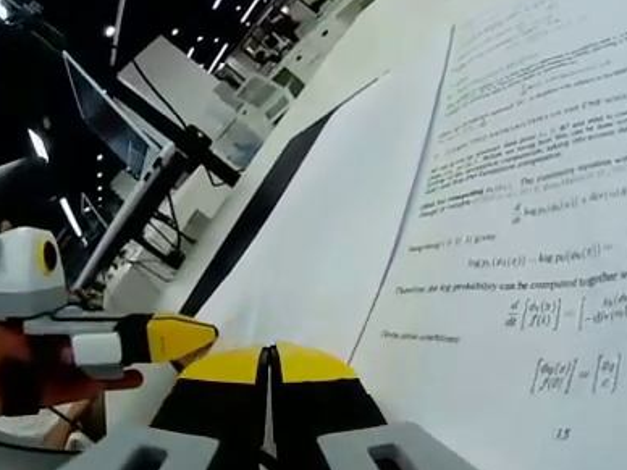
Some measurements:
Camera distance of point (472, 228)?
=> Approx. 4.1 in.
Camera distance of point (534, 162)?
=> Approx. 3.7 in.
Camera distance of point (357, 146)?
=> Approx. 9.4 in.
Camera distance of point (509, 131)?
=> Approx. 4.4 in.
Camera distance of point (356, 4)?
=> Approx. 91.6 in.
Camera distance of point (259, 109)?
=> Approx. 126.8 in.
